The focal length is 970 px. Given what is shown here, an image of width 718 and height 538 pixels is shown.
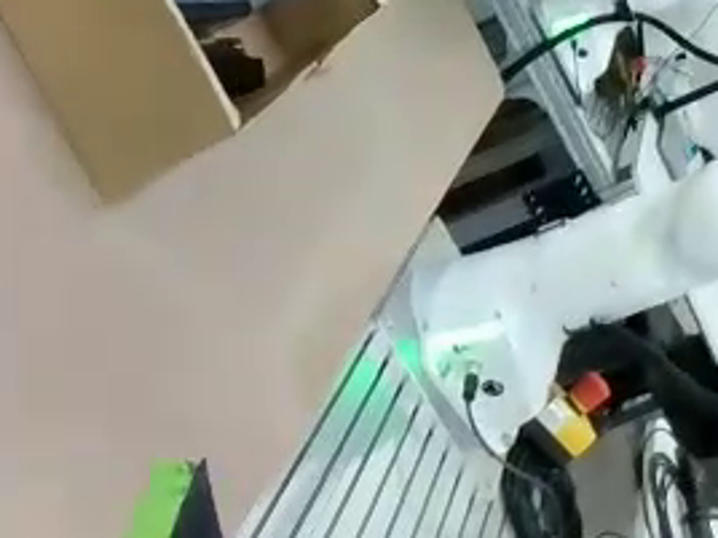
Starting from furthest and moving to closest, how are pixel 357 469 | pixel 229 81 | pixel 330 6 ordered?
pixel 357 469
pixel 330 6
pixel 229 81

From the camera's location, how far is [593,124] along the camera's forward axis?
188.4 centimetres

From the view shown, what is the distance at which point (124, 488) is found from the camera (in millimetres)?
411

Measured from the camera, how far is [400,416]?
2.944 ft

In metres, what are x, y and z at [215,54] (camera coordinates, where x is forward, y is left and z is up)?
(0.537, 0.082, 0.120)

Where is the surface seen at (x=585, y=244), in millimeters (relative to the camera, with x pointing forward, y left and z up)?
(891, -212, 21)

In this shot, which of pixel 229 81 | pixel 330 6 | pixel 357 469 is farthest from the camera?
pixel 357 469

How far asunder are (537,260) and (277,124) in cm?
37.9

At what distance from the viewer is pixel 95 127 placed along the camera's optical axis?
0.44 metres

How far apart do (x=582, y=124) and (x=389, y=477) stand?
3.812 ft

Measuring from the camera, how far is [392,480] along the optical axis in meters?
0.85

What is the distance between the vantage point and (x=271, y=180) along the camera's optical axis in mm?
591

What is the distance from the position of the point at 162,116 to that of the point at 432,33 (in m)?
0.54

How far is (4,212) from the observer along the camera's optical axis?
40.0cm

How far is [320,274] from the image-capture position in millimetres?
605

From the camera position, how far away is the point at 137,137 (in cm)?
43.7

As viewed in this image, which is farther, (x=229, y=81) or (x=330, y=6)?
(x=330, y=6)

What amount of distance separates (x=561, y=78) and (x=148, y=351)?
151.1 cm

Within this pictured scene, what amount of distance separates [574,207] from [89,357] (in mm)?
1763

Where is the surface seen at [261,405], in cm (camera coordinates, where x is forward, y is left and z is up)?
(51.3, 5.2, -7.3)

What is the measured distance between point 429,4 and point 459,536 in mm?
524

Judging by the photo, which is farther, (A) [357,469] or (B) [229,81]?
(A) [357,469]
